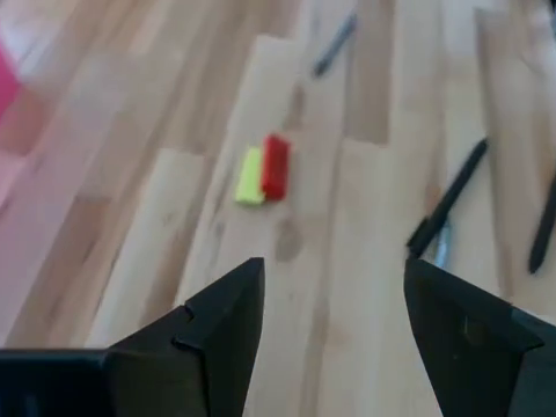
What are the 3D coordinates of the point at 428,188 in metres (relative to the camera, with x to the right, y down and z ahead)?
(0.121, -0.016, 0.294)

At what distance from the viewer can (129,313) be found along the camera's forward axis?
243 mm

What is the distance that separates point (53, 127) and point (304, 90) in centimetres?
20.2

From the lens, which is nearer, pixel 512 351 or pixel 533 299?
pixel 512 351

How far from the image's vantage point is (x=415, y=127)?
0.321 meters

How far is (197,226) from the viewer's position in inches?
10.66

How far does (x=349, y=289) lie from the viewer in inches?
10.06

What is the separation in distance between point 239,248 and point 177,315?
195mm

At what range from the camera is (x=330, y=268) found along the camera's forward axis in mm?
262

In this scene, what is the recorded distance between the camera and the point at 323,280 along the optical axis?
10.14 inches

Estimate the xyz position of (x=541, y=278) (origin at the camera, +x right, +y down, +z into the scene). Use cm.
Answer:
(19.8, 5.3, 26.5)

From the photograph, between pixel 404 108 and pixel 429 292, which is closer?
pixel 429 292

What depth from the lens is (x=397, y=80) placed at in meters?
0.346

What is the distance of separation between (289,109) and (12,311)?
0.791 ft

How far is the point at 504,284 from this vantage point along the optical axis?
0.860ft

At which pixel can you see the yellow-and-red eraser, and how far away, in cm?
[255,169], 29.0 cm

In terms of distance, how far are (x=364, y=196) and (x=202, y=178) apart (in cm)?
12.4

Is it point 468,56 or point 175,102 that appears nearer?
point 175,102
